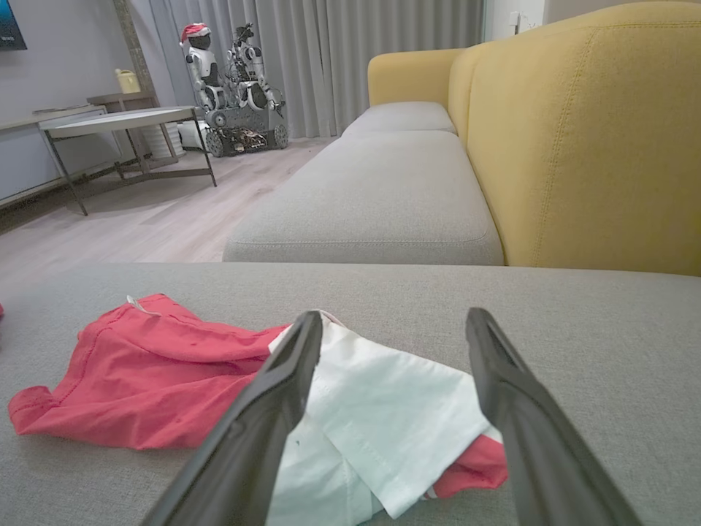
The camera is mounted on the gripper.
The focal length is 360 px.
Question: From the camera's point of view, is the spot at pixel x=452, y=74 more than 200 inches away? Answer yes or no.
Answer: no

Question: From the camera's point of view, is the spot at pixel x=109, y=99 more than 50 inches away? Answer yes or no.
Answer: yes

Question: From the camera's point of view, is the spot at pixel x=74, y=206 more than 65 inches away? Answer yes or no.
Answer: yes

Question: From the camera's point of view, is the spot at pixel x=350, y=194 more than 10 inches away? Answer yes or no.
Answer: yes

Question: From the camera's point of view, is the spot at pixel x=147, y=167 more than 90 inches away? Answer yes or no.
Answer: yes

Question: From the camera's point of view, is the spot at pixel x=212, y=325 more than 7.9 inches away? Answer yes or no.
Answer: yes

